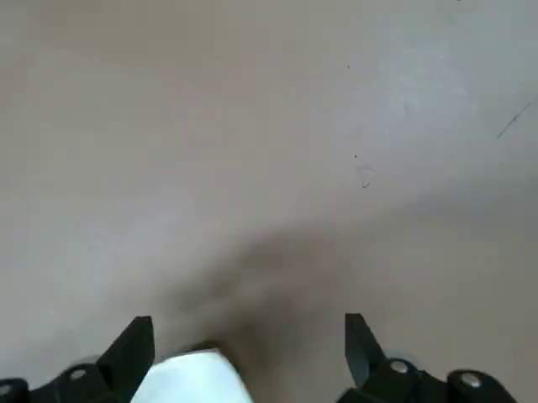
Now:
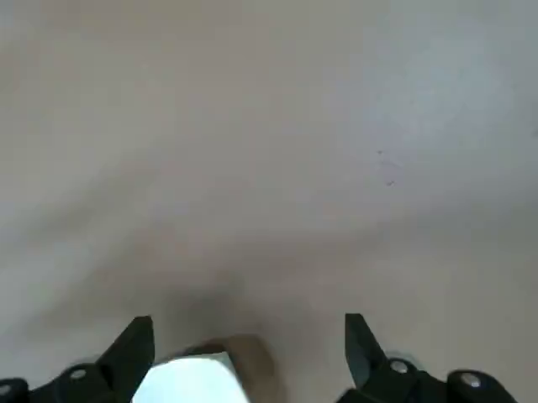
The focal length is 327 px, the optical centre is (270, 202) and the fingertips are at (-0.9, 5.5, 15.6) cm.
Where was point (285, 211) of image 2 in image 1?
[274, 214]
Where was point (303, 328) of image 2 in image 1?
[298, 326]
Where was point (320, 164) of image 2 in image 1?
[303, 168]
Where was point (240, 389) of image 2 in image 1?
[239, 385]
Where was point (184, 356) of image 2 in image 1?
[183, 353]
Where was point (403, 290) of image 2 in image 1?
[392, 287]
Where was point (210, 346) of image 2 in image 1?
[208, 342]
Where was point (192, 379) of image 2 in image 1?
[191, 374]
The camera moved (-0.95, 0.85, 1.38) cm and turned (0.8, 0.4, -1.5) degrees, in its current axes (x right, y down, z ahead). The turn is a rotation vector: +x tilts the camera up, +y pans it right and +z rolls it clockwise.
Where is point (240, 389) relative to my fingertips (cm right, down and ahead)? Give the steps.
In image 1: (239, 385)
Lens distortion: small
Corrected for the turn = (239, 385) rotated by (-0.8, -0.4, 1.5) degrees = (232, 390)
Shift in x = 232 - 240 = -8 px, too small to triangulate
Depth: about 30.5 cm
Right of the camera: about -2.8 cm
Down from the camera: about 17.7 cm
From the fingertips = (right, down, depth) - fingertips = (-2.8, 17.7, 30.5) - (-0.9, 5.5, 15.6) = (-1.9, 12.2, 14.9) cm
Is that point where the fingertips would close? no
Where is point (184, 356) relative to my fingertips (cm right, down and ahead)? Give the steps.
In image 1: (183, 353)
Lens distortion: small
Corrected for the turn = (183, 353) rotated by (-0.8, -0.4, 1.5) degrees = (176, 356)
Shift in x = 176 - 184 = -8 px, too small to triangulate
Depth: about 32.2 cm
Right of the camera = (x - centre x) * depth / focal length = (184 - 270) * 32.2 / 327 = -8.5 cm
Down from the camera = (y - centre y) * depth / focal length = (356 - 202) * 32.2 / 327 = 15.2 cm
From the fingertips = (right, down, depth) - fingertips = (-8.5, 15.2, 32.2) - (-0.9, 5.5, 15.6) = (-7.6, 9.7, 16.6) cm
Is that point where the fingertips would close? no
